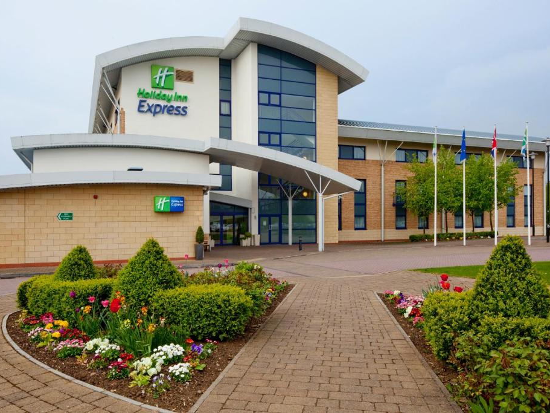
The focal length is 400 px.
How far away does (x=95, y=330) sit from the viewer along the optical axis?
20.3 ft

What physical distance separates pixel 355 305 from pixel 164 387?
5705 mm

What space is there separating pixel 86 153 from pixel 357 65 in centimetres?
2138

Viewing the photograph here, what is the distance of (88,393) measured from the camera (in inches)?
175

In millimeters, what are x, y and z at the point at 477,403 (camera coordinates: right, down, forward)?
(1990, 1932, 4014)

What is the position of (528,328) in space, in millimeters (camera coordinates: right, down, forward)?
(2728, 1306, 4412)

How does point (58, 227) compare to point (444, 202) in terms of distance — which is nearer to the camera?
point (58, 227)

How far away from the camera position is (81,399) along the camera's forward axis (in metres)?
4.29

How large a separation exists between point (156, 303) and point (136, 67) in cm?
2631

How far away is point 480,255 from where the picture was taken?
21837mm

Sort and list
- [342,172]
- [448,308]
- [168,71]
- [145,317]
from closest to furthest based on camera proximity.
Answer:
[448,308]
[145,317]
[168,71]
[342,172]

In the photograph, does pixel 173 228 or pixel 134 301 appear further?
pixel 173 228

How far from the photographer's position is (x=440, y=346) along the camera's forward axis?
5255 mm

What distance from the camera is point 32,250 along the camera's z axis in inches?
706

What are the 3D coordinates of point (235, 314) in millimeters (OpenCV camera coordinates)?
(-614, 1689, 6313)

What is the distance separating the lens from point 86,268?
317 inches

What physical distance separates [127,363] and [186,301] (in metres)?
1.39

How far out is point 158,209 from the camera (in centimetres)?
1939

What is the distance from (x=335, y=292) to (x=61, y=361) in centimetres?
719

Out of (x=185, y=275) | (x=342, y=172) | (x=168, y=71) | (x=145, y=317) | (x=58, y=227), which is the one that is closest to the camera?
(x=145, y=317)

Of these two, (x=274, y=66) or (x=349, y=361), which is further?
(x=274, y=66)

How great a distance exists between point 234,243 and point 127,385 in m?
26.3

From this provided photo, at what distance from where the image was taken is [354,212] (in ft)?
119
